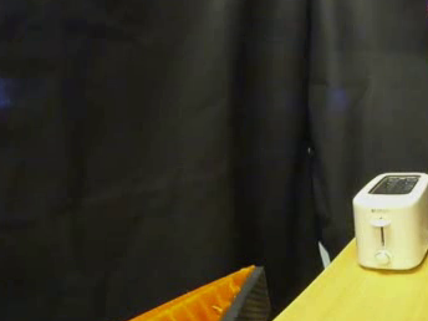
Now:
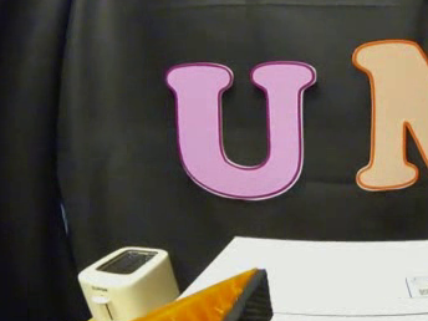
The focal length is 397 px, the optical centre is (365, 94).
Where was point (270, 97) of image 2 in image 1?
out of view
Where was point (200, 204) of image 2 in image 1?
out of view
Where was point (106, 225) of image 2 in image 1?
[359, 155]
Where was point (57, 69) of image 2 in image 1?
[308, 6]
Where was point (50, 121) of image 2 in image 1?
[305, 55]
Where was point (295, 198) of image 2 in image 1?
out of view
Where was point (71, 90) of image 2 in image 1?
[326, 25]
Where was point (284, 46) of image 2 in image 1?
out of view
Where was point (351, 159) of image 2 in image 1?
out of view
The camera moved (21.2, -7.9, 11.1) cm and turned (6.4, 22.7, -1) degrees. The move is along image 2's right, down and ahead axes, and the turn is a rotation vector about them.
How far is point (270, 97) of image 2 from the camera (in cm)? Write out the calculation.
Same point in image 1: out of view, so can't triangulate
Depth ≈ 71.3 cm
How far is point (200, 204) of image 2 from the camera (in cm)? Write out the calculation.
Same point in image 1: out of view, so can't triangulate
Depth ≈ 71.1 cm
